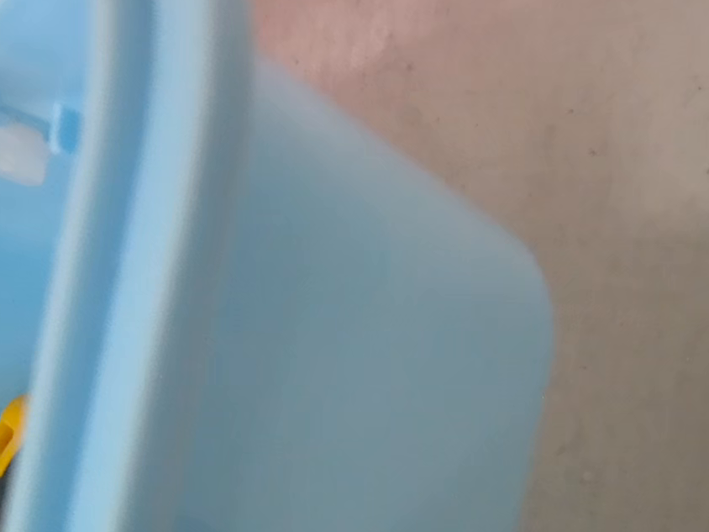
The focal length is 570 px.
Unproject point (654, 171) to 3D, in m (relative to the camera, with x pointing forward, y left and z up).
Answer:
(0.139, -0.056, 0.016)

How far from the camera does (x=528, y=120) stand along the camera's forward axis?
0.481 feet

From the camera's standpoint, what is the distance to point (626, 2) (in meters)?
0.146

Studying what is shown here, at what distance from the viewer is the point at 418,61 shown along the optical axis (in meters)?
0.156

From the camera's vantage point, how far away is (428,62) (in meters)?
0.155

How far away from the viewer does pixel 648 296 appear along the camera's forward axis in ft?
0.442

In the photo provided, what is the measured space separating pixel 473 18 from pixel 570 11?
19 millimetres

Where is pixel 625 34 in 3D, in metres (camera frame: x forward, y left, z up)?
(0.145, -0.051, 0.043)

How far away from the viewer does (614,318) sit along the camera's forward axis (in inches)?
5.32

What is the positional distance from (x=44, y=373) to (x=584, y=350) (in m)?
0.116

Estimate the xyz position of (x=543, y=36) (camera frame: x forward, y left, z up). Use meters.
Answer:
(0.149, -0.038, 0.045)

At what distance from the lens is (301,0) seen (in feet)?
0.548

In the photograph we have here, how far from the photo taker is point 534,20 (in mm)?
150

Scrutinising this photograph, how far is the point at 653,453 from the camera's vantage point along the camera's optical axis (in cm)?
12.9

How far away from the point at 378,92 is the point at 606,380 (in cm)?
8.0
